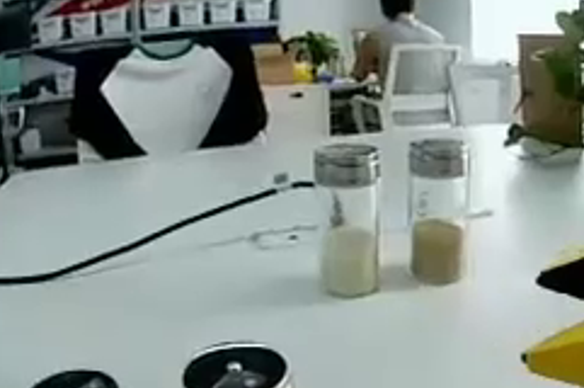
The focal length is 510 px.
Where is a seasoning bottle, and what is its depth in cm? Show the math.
Pixel: (439, 161)
Edge pixels: (439, 139), (439, 282)
Apparent span = 282 - 139 = 143 px
Real span ≈ 13.0 cm
Depth = focal length × real span / apparent span = 510 × 13.0 / 143 = 46.4 cm
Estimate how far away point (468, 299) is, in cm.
43.5
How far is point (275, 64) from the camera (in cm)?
300.2
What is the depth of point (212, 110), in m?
1.183
